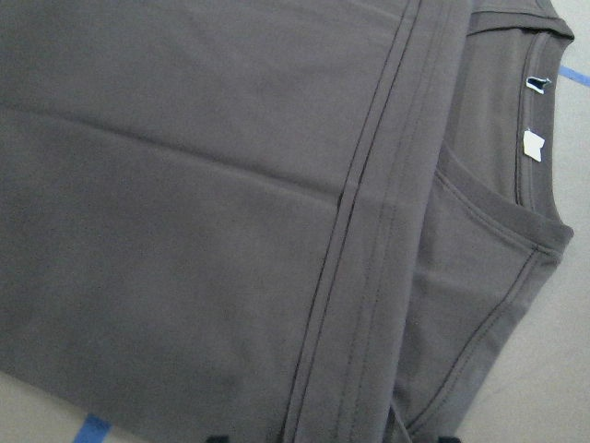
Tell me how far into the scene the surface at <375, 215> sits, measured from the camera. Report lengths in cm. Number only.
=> 22.4
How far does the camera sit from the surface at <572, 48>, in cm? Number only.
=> 31.9
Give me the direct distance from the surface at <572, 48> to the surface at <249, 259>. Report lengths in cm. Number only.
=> 29.7
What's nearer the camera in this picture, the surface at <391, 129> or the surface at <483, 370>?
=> surface at <483, 370>
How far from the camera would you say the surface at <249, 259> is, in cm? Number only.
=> 20.3
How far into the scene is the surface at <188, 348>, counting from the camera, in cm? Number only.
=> 18.1
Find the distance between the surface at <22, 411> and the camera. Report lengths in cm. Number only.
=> 16.4
